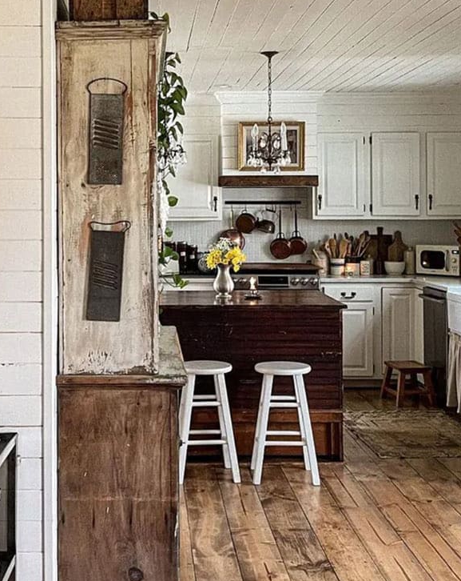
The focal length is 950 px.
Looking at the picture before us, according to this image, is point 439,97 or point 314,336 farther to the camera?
point 439,97

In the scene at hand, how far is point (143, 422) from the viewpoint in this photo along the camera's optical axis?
315cm

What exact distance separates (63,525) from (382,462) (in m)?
3.15

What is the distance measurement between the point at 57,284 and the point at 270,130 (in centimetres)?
518

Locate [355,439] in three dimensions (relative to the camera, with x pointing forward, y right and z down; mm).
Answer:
(6500, 815, 967)

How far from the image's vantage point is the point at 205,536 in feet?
15.1

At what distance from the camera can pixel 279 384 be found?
6023mm

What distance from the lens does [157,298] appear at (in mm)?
3140

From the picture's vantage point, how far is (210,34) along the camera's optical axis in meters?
5.32

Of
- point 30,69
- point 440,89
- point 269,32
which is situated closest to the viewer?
point 30,69

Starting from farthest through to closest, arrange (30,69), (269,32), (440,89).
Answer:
(440,89) → (269,32) → (30,69)

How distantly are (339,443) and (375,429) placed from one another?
0.95m

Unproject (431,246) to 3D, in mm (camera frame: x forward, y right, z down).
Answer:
(8409, 1722, -387)

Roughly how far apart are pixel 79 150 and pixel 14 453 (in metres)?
0.97

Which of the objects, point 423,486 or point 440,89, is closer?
point 423,486

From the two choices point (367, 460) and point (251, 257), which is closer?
point (367, 460)

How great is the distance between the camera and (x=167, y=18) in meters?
3.24

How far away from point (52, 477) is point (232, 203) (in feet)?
19.2

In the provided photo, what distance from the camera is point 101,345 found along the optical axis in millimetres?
3115

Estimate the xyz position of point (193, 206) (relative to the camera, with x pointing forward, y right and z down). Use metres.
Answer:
(8.30, -0.32, -0.73)

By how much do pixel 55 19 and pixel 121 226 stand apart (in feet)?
2.32

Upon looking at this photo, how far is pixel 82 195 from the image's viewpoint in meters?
3.06

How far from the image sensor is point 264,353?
19.4ft
